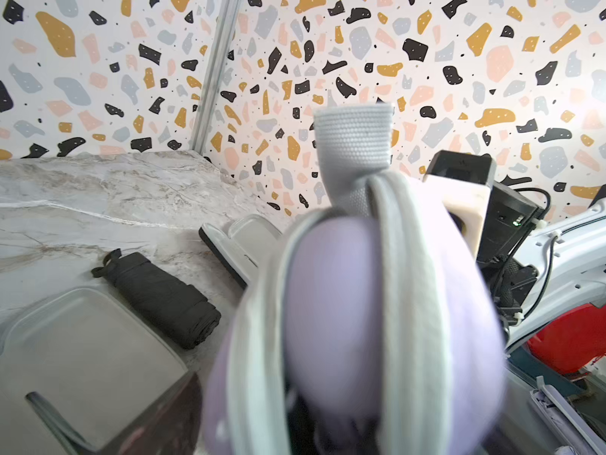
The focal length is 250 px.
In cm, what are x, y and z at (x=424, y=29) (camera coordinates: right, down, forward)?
(26.4, -40.1, 54.7)

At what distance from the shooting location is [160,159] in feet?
2.144

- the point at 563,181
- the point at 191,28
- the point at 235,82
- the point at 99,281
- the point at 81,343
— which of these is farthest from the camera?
the point at 235,82

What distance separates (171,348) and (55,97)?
0.469m

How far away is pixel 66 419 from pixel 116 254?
0.623 ft

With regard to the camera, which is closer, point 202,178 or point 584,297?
point 584,297

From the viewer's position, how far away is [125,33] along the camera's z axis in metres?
0.521

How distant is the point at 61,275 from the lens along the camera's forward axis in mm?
338

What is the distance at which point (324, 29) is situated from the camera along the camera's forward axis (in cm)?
61.9

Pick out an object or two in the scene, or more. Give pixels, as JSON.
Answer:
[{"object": "lilac umbrella", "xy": [331, 299]}]

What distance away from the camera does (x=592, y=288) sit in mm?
290

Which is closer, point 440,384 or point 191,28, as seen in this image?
point 440,384

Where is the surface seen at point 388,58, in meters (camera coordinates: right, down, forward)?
(0.199, -0.363, 0.585)

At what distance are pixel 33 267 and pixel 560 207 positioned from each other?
92.7 centimetres

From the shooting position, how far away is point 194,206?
1.857ft

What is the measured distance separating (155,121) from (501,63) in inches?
31.24

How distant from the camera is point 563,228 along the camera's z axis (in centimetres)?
26.9

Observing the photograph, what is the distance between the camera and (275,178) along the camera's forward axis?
0.768m
